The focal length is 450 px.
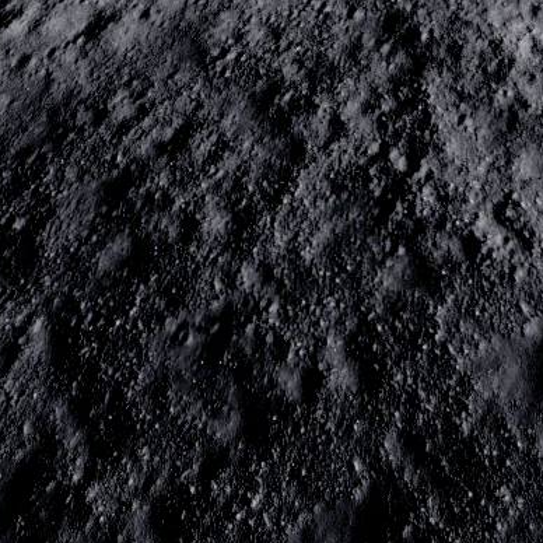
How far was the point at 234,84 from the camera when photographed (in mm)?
11047

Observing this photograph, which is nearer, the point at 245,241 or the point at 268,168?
the point at 245,241

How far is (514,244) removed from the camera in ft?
28.4

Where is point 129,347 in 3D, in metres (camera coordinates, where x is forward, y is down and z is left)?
(8.89, 1.40, 2.66)

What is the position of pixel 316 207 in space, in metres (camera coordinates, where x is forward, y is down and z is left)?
(9.47, -1.40, -1.01)

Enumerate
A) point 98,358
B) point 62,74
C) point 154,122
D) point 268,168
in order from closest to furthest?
point 98,358 → point 268,168 → point 154,122 → point 62,74

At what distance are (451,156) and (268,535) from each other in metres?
8.16

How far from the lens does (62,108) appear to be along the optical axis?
11.4 metres

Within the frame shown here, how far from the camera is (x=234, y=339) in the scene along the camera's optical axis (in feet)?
28.3

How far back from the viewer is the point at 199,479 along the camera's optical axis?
7.84 meters

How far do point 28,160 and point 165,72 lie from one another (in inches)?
156

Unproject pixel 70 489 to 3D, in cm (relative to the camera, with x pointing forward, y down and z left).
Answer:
(812, 359, 332)

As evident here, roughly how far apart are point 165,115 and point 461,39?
7.98 m

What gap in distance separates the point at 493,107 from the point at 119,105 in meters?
9.19

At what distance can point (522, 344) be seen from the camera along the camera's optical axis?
7.83m

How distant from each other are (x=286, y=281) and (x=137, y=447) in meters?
3.88

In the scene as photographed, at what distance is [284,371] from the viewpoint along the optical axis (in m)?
8.27

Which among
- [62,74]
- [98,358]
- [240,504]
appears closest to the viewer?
[240,504]

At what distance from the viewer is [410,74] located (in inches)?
423

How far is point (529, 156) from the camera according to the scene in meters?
9.46

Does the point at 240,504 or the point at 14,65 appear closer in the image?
the point at 240,504

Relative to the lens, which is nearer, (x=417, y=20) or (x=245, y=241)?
(x=245, y=241)

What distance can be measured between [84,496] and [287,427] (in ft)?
11.6
